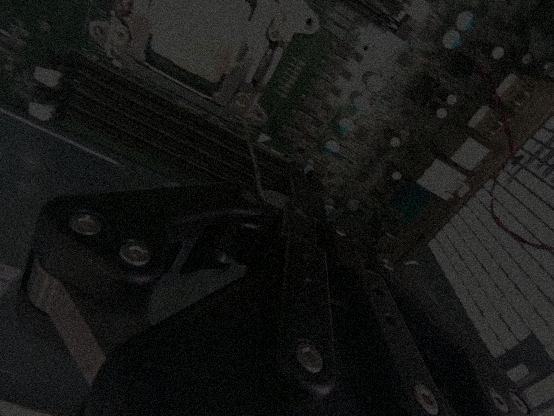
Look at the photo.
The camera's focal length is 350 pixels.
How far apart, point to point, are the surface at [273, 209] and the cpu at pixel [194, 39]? It comes to 10.5 cm.
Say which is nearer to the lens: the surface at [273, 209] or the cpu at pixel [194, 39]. The surface at [273, 209] is closer.
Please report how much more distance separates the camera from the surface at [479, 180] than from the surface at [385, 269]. Looks like 6.7 cm.
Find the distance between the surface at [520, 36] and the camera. About 17.4 cm.
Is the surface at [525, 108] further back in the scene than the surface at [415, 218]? no
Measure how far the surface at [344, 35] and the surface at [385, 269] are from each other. Somewhere around 12.5 cm.
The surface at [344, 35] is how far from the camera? The surface at [344, 35] sits about 17.5 cm away.
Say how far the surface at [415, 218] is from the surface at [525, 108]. Looks like 8.1 cm.
